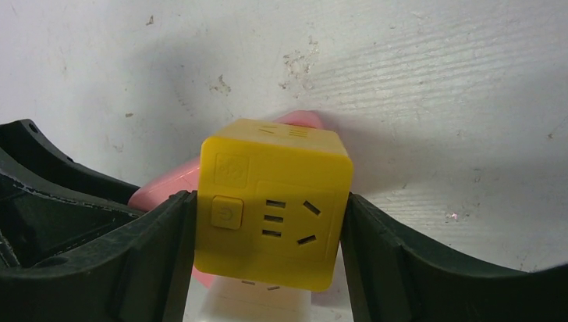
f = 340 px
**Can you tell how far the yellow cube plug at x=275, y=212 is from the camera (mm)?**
131 mm

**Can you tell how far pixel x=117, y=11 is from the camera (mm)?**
306 mm

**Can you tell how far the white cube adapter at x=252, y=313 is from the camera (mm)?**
160 mm

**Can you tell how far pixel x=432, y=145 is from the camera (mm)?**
183 mm

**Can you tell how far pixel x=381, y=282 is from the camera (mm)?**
91 mm

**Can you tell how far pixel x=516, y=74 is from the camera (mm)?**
158 mm

